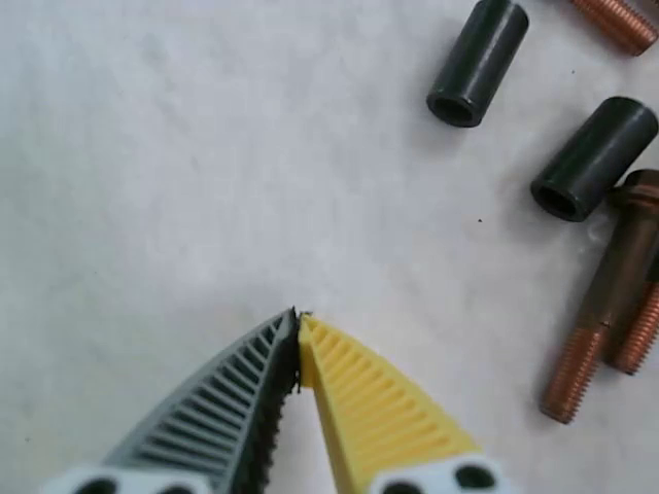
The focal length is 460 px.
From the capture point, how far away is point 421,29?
6.17 inches

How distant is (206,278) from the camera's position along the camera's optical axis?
0.150 m

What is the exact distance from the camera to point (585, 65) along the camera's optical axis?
0.150 meters

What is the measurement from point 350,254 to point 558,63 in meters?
0.092

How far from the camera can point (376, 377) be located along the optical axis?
106 millimetres

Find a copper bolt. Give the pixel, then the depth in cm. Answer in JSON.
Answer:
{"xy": [608, 298], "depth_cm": 13.4}

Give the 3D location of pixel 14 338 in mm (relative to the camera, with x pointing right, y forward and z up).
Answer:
(-103, 152, -29)

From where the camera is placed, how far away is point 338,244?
0.148 metres

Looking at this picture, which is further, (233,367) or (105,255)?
(105,255)

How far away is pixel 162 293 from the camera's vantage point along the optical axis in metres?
0.151

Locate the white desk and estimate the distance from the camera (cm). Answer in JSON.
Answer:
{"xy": [154, 154], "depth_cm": 15.8}

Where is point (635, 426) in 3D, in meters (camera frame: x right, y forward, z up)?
(0.088, 0.134, -0.051)

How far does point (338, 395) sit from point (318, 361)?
0.040 ft

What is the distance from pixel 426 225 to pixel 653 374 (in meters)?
0.078

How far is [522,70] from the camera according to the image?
0.152 m

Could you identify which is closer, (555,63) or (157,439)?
(157,439)

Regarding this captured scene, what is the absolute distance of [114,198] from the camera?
157mm

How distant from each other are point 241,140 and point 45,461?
12.0 centimetres

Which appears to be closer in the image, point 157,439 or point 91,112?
point 157,439
